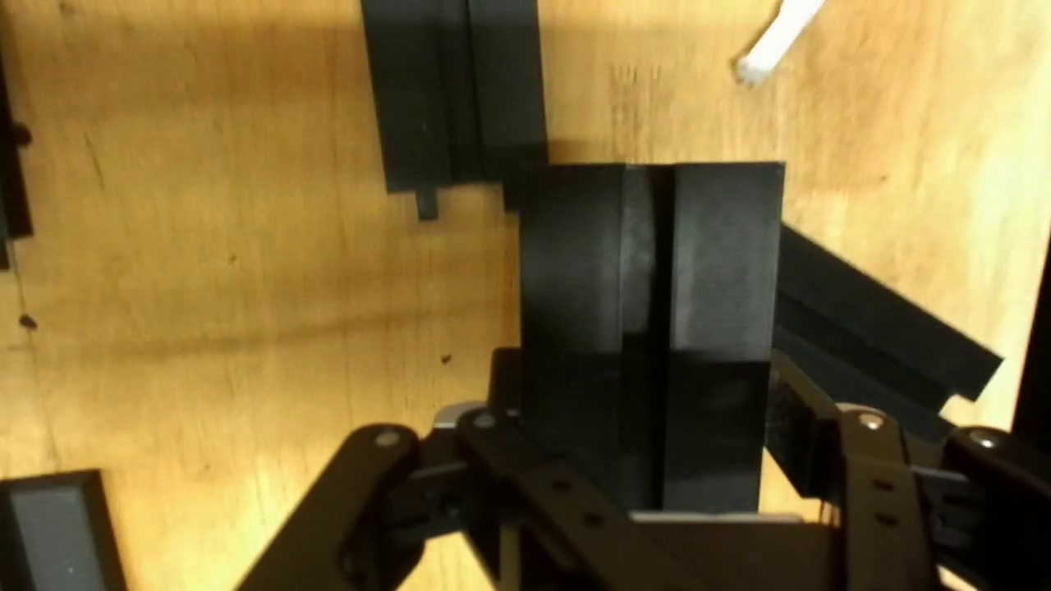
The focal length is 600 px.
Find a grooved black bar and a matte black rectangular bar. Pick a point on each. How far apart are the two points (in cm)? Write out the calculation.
Grooved black bar: pixel (571, 208), depth ≈ 14.4 cm
Matte black rectangular bar: pixel (727, 194), depth ≈ 14.5 cm
Offset across the image ≈ 3.8 cm
Depth offset = 14.5 − 14.4 = 0.1 cm
Straight-line distance = √(offset across the image² + depth offset²) = √(3.8² + 0.1²) = 3.8 cm
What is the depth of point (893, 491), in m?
0.09
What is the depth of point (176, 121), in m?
0.23
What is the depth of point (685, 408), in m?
0.15
